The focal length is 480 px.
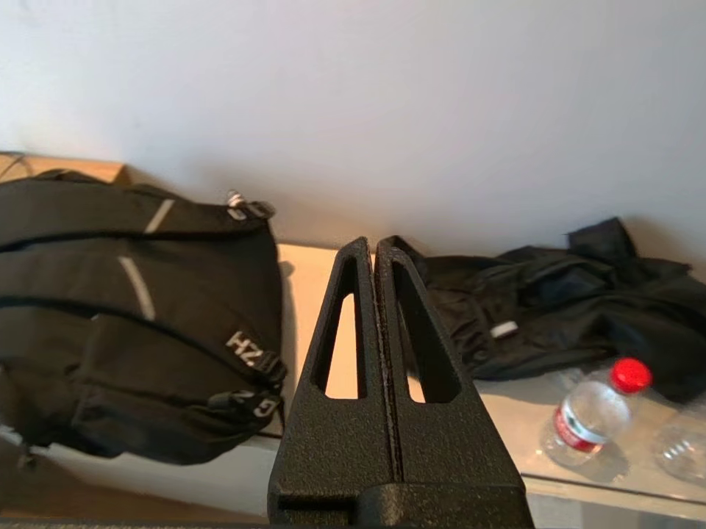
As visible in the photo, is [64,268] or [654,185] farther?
[654,185]

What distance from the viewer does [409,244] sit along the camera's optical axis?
80.6 centimetres

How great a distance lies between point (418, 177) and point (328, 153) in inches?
5.31

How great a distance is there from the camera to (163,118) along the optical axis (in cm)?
68.4

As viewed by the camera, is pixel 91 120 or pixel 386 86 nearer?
pixel 386 86

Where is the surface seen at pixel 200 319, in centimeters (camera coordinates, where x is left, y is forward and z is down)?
(16.4, 50.7, 6.0)

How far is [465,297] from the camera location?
0.68 m

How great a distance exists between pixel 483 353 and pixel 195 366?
366 millimetres

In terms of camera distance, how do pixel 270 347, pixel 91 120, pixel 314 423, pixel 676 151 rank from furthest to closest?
pixel 91 120, pixel 676 151, pixel 270 347, pixel 314 423

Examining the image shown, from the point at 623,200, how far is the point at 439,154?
0.27 m

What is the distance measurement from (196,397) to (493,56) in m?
0.50

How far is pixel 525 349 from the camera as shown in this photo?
2.029ft

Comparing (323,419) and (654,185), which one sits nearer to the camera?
(323,419)

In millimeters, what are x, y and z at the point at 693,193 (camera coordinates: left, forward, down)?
(-454, 654, -94)

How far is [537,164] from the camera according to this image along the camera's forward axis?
65.3 centimetres

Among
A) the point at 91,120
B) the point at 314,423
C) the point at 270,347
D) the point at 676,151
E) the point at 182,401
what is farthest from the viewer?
the point at 91,120

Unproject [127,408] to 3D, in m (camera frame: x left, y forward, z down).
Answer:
(0.220, 0.453, 0.140)

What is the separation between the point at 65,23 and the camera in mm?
591

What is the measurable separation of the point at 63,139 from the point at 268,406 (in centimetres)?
56.0

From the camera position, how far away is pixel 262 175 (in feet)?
2.43

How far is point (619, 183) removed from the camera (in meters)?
0.66

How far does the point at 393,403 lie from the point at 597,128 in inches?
24.57

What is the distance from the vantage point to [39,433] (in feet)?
1.46
